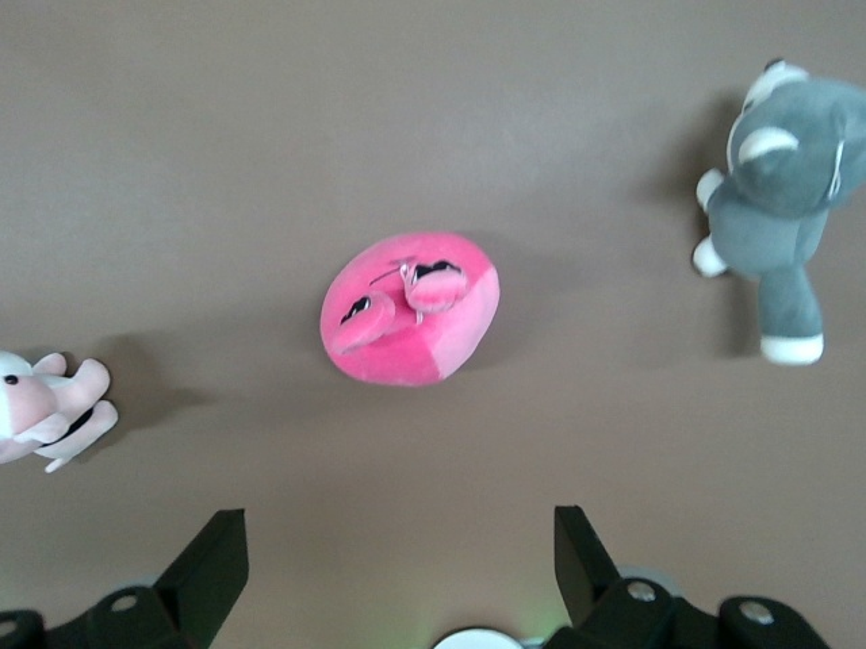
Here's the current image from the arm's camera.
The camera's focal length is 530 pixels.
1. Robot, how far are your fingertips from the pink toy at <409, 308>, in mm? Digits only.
300
